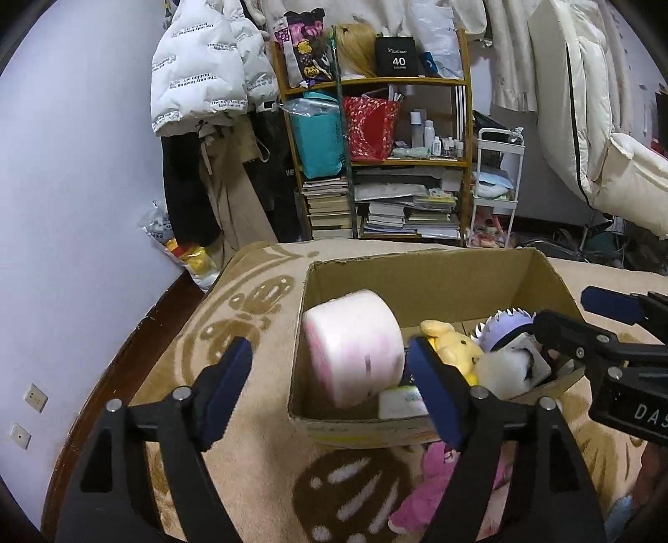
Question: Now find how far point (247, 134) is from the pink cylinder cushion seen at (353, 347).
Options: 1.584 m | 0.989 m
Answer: 0.989 m

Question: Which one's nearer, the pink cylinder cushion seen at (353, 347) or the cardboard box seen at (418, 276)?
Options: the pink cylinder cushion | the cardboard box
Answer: the pink cylinder cushion

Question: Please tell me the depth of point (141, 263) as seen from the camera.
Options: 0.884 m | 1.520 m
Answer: 0.884 m

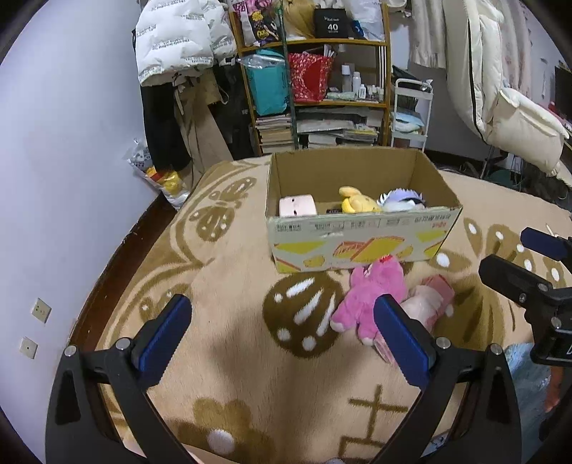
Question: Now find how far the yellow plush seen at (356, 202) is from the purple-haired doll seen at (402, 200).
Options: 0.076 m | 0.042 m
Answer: 0.076 m

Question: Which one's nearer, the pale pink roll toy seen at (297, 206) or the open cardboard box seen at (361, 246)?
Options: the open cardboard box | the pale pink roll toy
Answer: the open cardboard box

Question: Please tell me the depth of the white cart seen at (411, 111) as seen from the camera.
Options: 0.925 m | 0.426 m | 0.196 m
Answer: 0.925 m

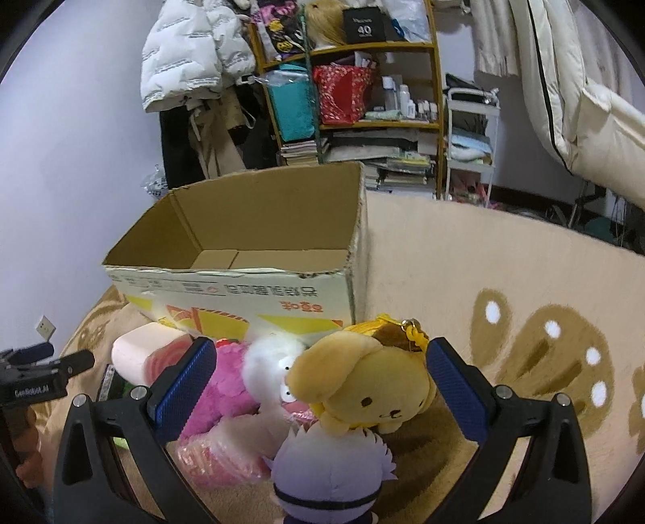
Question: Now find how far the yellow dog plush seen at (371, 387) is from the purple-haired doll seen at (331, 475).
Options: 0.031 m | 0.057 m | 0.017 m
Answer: 0.057 m

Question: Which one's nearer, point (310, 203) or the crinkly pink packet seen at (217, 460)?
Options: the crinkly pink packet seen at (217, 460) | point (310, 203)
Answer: the crinkly pink packet seen at (217, 460)

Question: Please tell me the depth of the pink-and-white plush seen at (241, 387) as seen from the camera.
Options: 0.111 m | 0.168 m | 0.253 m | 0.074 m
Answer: 0.168 m

